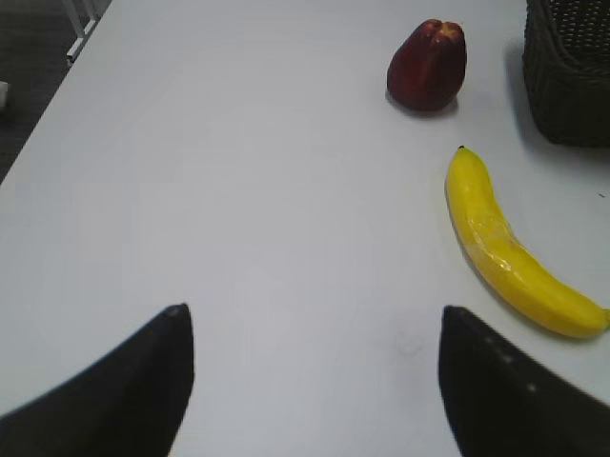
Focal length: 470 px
### Is the part of the basket at (566, 56) lost if only the right half of the frame is kept?
no

### Which way should the camera turn, right or left, for the banana to leave the frame before whatever is at the centre of the current view does?
left

